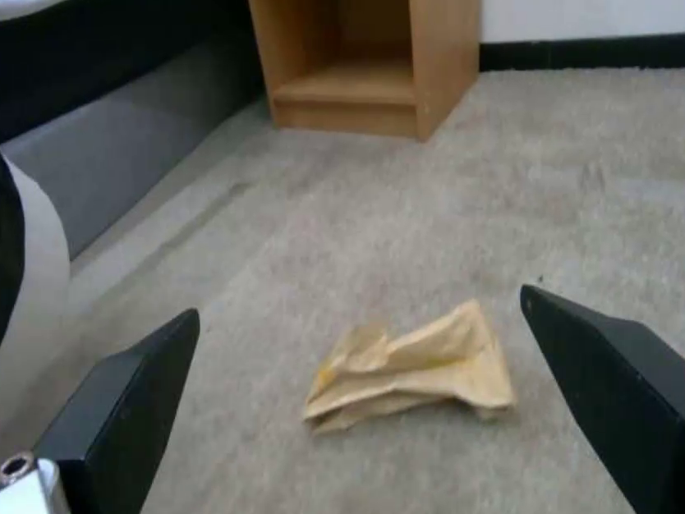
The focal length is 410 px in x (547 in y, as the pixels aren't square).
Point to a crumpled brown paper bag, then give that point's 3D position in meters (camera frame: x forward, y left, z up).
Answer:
(406,367), at (0.371, -0.058, -0.076)

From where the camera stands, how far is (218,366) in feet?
1.560

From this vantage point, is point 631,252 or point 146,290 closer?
point 631,252

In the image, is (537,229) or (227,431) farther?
(537,229)

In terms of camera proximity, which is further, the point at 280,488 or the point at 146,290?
the point at 146,290

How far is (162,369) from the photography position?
0.335 feet

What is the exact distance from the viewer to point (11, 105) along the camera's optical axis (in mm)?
637

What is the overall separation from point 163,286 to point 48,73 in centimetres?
35.6

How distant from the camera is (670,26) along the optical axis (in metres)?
0.777

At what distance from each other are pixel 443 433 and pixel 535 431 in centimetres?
7.6

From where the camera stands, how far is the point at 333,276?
0.554 meters

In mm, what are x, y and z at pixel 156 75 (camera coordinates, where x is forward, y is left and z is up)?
(875, 410, 299)

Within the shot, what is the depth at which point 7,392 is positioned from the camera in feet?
0.968

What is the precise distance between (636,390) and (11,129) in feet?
2.769

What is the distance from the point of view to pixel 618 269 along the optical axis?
0.465 meters

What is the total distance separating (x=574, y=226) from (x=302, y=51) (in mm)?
728

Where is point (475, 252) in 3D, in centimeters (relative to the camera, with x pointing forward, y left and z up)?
(53.4, -17.3, 0.4)

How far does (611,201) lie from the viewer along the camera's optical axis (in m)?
0.551
